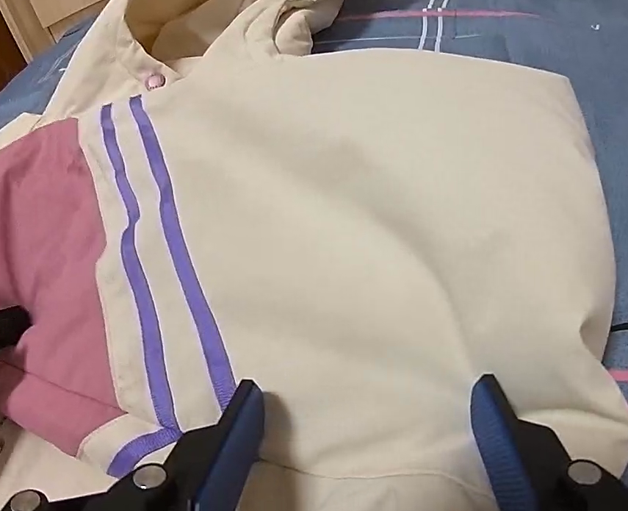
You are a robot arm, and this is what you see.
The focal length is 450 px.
Find the distance between the jacket @ (375,250) and the camera. (Use "None" if it's out of view.)
Answer: 0.140 metres
